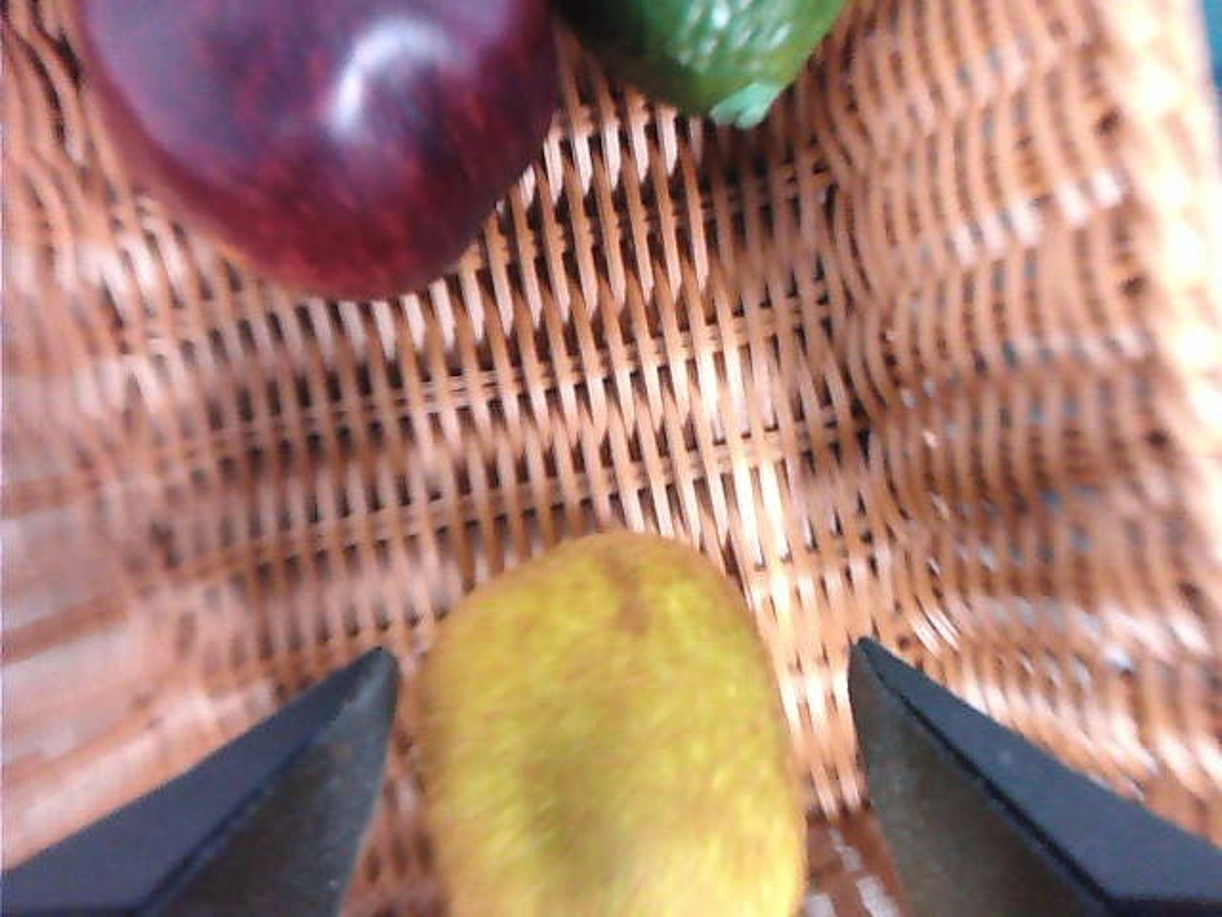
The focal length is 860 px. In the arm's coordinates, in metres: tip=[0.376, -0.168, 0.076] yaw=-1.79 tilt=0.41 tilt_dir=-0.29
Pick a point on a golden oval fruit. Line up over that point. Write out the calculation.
Golden oval fruit: pixel (606, 738)
Going straight down, the gripper lands at: (632, 667)
Error right in the image ≈ -0.004 m
Error up in the image ≈ -0.007 m
Image right, in the arm's axes = (cos(yaw), sin(yaw)) = (cos(-1.79), sin(-1.79)) = (-0.217, -0.976)
Image up, in the arm's axes = (-sin(yaw), cos(yaw)) = (0.976, -0.217)
Move = error right · image right + error up · image up = -0.004 · (-0.217, -0.976) + (-0.007) · (0.976, -0.217) = (-0.006, 0.005) m
Target = tip + move = (0.376, -0.168) + (-0.006, 0.005) = (0.370, -0.163) m
Length of the move = √((-0.006)² + 0.005²) = 0.008 m
Lined up already (within 0.02 m)? 0.008 < 0.02, so yes
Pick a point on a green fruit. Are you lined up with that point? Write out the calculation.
Green fruit: pixel (707, 44)
Going straight down, the gripper lands at: (632, 667)
Error right in the image ≈ 0.011 m
Error up in the image ≈ 0.088 m
Image right, in the arm's axes = (cos(yaw), sin(yaw)) = (cos(-1.79), sin(-1.79)) = (-0.217, -0.976)
Image up, in the arm's axes = (-sin(yaw), cos(yaw)) = (0.976, -0.217)
Move = error right · image right + error up · image up = 0.011 · (-0.217, -0.976) + 0.088 · (0.976, -0.217) = (0.084, -0.030) m
Target = tip + move = (0.376, -0.168) + (0.084, -0.030) = (0.460, -0.198) m
Length of the move = √(0.084² + (-0.030)²) = 0.089 m
Lined up (within 0.02 m)? 0.089 ≥ 0.02, so no
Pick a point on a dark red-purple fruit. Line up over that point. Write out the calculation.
Dark red-purple fruit: pixel (325, 125)
Going straight down, the gripper lands at: (632, 667)
Error right in the image ≈ -0.037 m
Error up in the image ≈ 0.070 m
Image right, in the arm's axes = (cos(yaw), sin(yaw)) = (cos(-1.79), sin(-1.79)) = (-0.217, -0.976)
Image up, in the arm's axes = (-sin(yaw), cos(yaw)) = (0.976, -0.217)
Move = error right · image right + error up · image up = -0.037 · (-0.217, -0.976) + 0.070 · (0.976, -0.217) = (0.076, 0.021) m
Target = tip + move = (0.376, -0.168) + (0.076, 0.021) = (0.452, -0.147) m
Length of the move = √(0.076² + 0.021²) = 0.079 m
Lined up already (within 0.02 m)? 0.079 ≥ 0.02, so no
